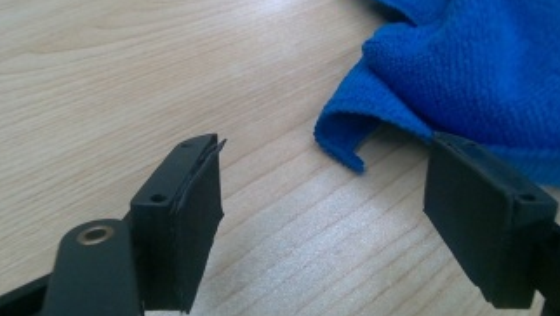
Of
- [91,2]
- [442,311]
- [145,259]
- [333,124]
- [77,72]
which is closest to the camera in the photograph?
[145,259]

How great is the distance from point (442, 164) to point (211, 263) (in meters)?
0.08

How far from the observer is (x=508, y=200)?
0.220 feet

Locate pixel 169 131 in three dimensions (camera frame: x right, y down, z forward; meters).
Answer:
(-0.043, -0.011, 0.148)

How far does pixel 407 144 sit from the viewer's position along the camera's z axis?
5.72 inches

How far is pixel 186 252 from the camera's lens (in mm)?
74

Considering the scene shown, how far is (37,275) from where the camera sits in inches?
4.75

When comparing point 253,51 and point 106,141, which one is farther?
point 253,51

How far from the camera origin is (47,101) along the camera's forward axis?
0.509ft

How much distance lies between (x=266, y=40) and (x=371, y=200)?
0.09m

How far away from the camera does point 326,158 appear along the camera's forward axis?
5.60 inches

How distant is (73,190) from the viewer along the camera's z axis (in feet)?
0.44

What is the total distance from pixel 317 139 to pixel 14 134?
0.12 meters

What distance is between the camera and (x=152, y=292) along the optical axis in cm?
7.2

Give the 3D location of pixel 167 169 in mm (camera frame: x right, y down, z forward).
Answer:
(-24, 2, 80)

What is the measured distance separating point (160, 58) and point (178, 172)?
0.350ft

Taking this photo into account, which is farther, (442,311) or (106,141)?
(106,141)
